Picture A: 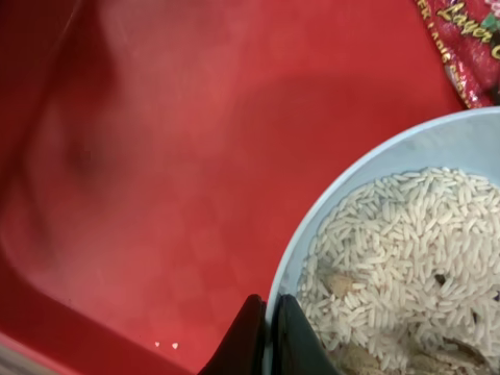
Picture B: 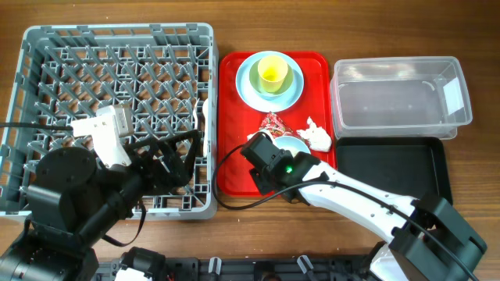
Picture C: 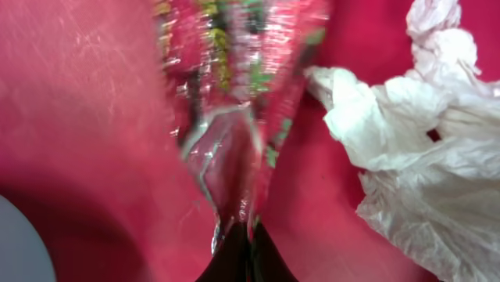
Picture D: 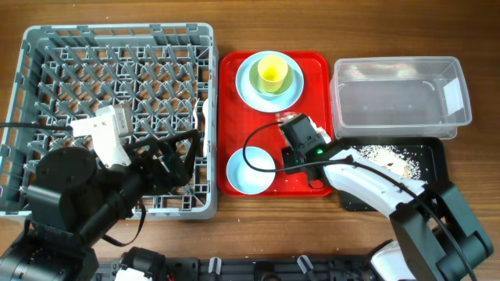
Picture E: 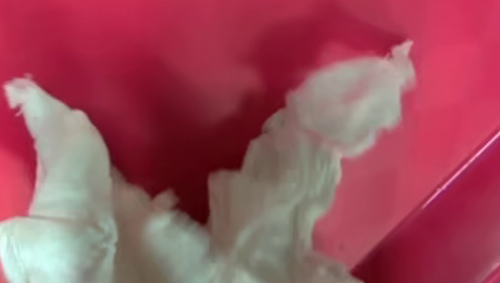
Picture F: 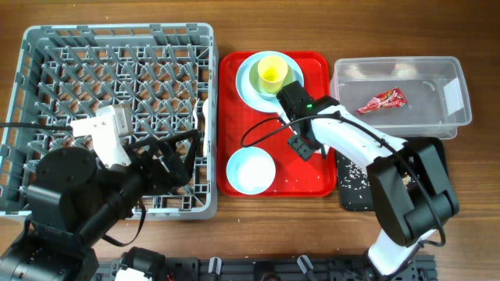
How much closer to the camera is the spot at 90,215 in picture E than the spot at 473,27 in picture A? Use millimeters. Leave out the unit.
35
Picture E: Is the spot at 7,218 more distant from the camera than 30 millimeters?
Yes
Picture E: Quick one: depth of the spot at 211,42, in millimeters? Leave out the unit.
82
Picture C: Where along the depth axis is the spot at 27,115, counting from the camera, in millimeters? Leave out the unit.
98
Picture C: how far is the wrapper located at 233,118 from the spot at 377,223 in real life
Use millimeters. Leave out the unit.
60
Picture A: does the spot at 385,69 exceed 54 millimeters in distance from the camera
Yes
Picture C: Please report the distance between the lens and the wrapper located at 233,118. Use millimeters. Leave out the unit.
87
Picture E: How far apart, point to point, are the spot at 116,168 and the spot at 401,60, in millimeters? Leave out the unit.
51
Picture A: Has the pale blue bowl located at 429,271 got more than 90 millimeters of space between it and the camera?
Yes
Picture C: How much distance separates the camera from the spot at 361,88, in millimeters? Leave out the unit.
80
